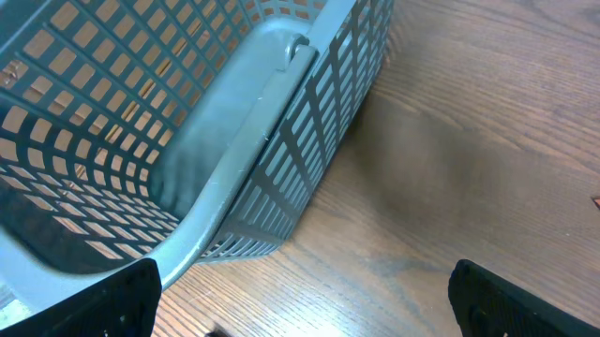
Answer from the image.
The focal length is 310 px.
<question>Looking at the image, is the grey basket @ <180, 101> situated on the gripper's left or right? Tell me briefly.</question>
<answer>The grey basket @ <180, 101> is positioned to the gripper's left.</answer>
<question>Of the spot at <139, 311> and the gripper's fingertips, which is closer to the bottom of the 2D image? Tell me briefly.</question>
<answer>The spot at <139, 311> is closer to the bottom edge than the gripper's fingertips.</answer>
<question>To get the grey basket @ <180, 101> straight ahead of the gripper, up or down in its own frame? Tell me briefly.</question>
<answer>Shift down.</answer>
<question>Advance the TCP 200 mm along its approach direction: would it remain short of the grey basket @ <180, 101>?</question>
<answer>yes</answer>
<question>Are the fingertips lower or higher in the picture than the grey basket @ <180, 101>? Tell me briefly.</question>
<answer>In the picture, the fingertips appear lower than the grey basket @ <180, 101>.</answer>
